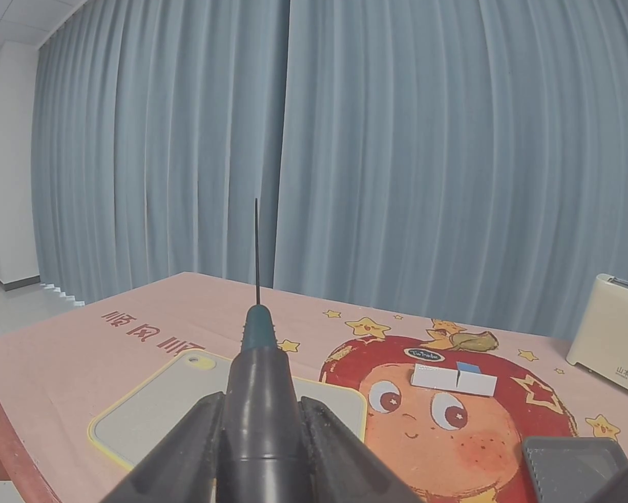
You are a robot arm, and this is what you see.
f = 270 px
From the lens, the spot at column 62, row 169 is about 161 cm away.
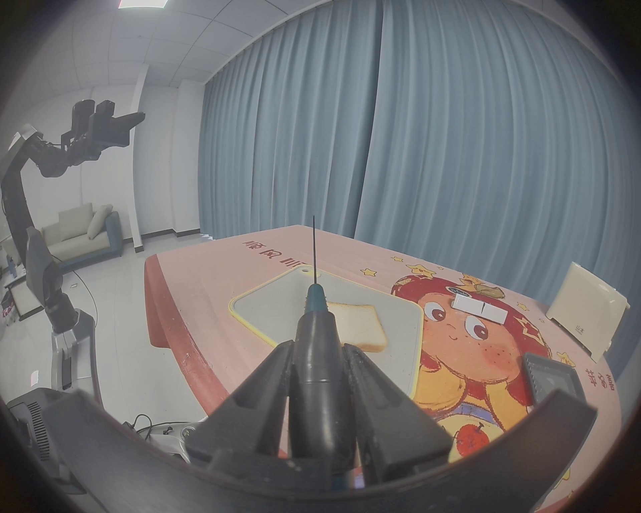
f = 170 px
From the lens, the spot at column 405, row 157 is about 84 cm away.
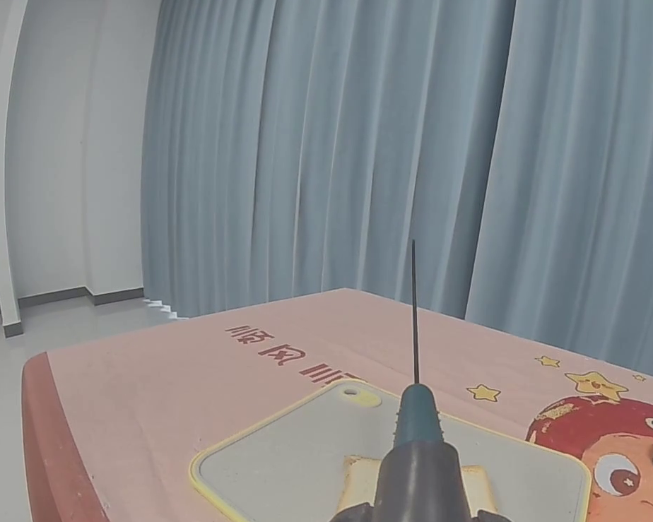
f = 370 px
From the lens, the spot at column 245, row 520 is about 19 cm away.
